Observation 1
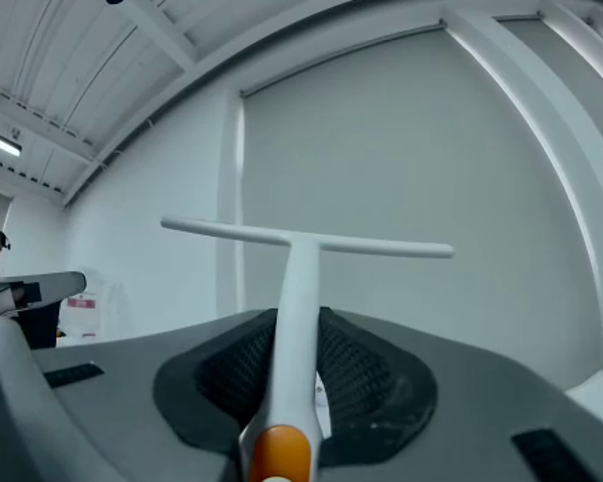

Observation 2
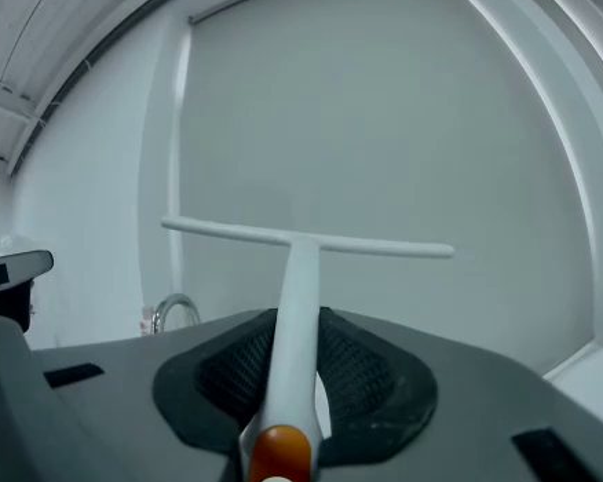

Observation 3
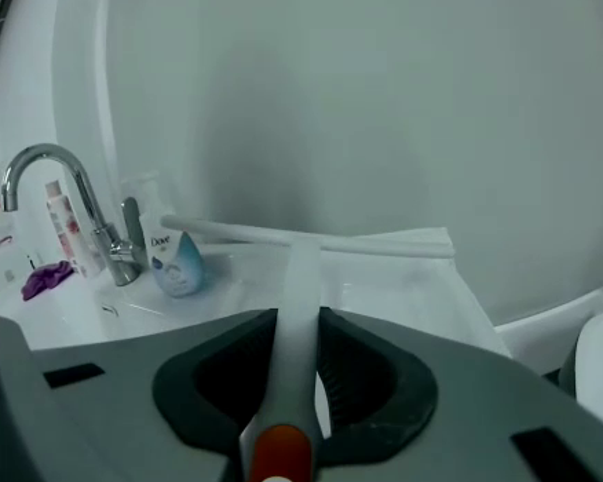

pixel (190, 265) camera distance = 0.254 m
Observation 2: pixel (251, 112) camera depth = 0.637 m
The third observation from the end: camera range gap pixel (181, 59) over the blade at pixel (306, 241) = 0.840 m
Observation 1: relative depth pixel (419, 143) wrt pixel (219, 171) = -0.194 m
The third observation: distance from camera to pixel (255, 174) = 0.372 m
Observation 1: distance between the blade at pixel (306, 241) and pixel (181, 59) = 1.709 m
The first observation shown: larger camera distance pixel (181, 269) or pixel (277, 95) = pixel (277, 95)
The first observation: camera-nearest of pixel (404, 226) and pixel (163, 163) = pixel (404, 226)
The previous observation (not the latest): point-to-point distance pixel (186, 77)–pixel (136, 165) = 0.544 m
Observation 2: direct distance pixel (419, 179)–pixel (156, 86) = 1.045 m
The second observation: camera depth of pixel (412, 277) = 0.523 m
